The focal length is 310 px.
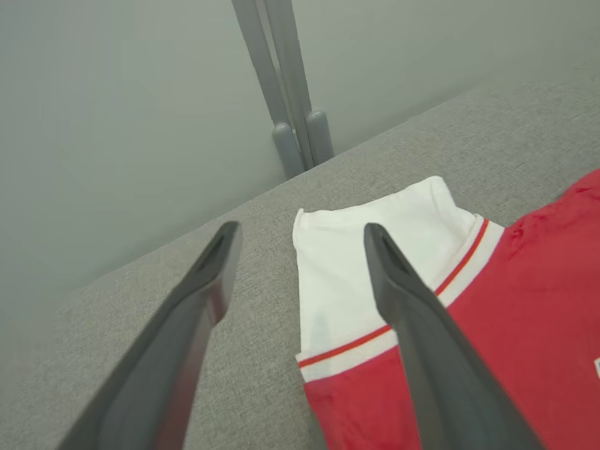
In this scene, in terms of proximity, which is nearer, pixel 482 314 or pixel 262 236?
pixel 482 314

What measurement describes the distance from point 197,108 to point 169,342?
18.97 inches

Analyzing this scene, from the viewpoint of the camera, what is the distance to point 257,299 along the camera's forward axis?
23.1cm

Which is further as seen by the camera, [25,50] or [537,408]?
[25,50]

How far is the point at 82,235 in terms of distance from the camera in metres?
0.55

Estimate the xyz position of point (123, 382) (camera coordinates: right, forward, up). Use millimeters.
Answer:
(-33, 57, -30)

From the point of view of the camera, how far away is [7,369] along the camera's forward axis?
25.1 cm

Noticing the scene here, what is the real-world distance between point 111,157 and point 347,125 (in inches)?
16.99

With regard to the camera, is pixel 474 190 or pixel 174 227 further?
pixel 174 227

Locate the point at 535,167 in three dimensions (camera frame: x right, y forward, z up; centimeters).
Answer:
(19.5, 25.2, 4.8)

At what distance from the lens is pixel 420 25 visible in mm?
520

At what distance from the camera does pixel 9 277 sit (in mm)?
546

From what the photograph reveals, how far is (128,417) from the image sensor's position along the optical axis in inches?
2.10

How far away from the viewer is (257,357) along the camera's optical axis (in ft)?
0.67

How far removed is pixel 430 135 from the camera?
1.025 ft

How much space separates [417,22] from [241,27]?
0.31 metres

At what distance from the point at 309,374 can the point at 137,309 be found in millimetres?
157

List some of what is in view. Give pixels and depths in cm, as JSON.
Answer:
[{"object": "plain pale grey wall", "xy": [19, 125], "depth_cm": 39.2}]
